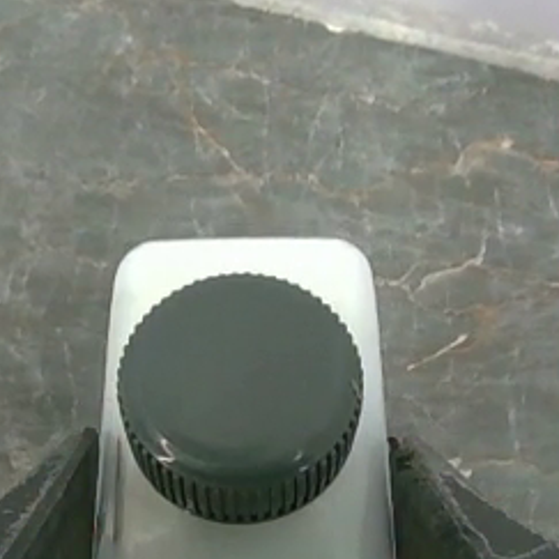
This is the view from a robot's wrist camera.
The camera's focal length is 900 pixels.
Q1. Judging by the image, how wide do you think the dark cap is?
A: 0.024 meters
B: 0.034 meters
A1. B

